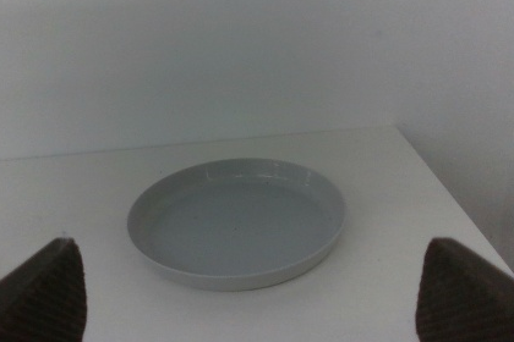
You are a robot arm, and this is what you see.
- What is the distance that the fingertips are from the grey bowl located at 238,222? A rough figure will do.
- ~37 cm
